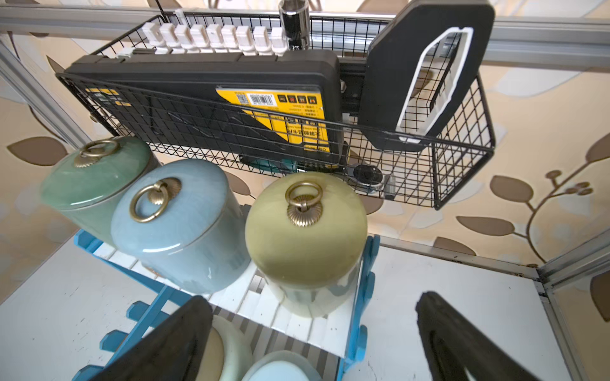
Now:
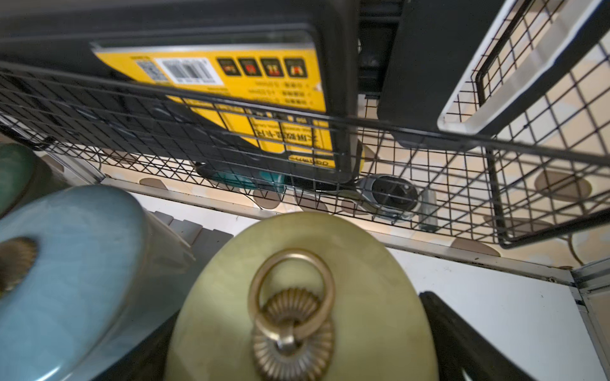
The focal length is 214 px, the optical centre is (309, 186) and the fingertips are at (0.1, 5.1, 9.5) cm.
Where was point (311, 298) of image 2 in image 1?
[312, 196]
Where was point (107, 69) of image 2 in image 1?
[217, 97]
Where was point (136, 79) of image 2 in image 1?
[230, 102]
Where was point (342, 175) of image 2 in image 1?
[334, 157]
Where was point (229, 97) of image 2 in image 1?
[278, 111]
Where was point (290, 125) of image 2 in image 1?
[306, 126]
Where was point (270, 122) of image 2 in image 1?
[296, 124]
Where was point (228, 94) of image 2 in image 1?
[278, 110]
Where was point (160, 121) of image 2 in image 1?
[233, 124]
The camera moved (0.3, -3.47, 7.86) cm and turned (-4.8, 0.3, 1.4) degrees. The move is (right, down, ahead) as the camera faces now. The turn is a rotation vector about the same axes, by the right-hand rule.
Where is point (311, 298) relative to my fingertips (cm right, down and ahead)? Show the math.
Match in image 1: (312, 196)
Lens distortion: small
Without the rotation = (312, 196) rotated by (4.8, -0.3, -1.4) degrees = (311, 178)
Disparity in y = 178 − 298 = -120 px
Pixels from centre = 178 − 186 = -8 px
Depth = (focal length × move down − pixels from centre × move ahead) ÷ disparity = (214 × (-3.47) − (-8) × 7.86) ÷ (-120) = (-742.58 − (-62.88)) ÷ (-120) = -679.7 ÷ (-120) = 5.7 cm
Right of the camera ≈ 0.0 cm
Down from the camera ≈ 2.8 cm
From the fingertips = (right, down, depth) − fingertips = (0.0, 2.8, 5.7) − (0.1, 5.1, 9.5) = (-0.1, -2.3, -3.8) cm
Between the fingers? no
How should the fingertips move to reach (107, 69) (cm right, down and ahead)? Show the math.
Match in image 1: (217, 97)
Lens distortion: small
Without the rotation = (217, 97) rotated by (4.8, -0.3, -1.4) degrees = (210, 77)
Disparity in x = 210 − 107 = 103 px
Pixels from centre = 210 − 309 = -99 px
Depth = (focal length × move right − pixels from centre × move ahead) ÷ disparity = (214 × 0.3 − (-99) × 7.86) ÷ 103 = (64.2 − (-778.14)) ÷ 103 = 842.34 ÷ 103 = 8.2 cm
Right of the camera ≈ -7.8 cm
Down from the camera ≈ -4.2 cm
From the fingertips = (right, down, depth) − fingertips = (-7.8, -4.2, 8.2) − (0.1, 5.1, 9.5) = (-7.9, -9.3, -1.3) cm
Between the fingers? no
